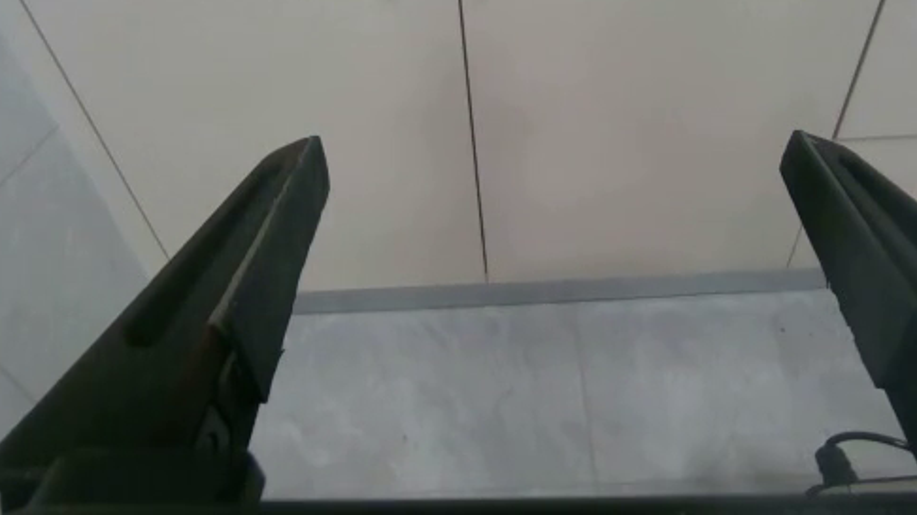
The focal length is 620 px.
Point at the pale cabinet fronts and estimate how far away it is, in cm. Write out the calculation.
Location: (668, 25)
Endpoints: (472, 58), (857, 58)
Size in pixels = 857 - 472 = 385 px
True size ≈ 40.1 cm
Depth = focal length · true size / size in pixels = 620 · 40.1 / 385 = 64.6 cm
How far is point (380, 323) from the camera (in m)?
0.92
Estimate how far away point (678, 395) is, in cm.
81.1
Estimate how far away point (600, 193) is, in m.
0.74
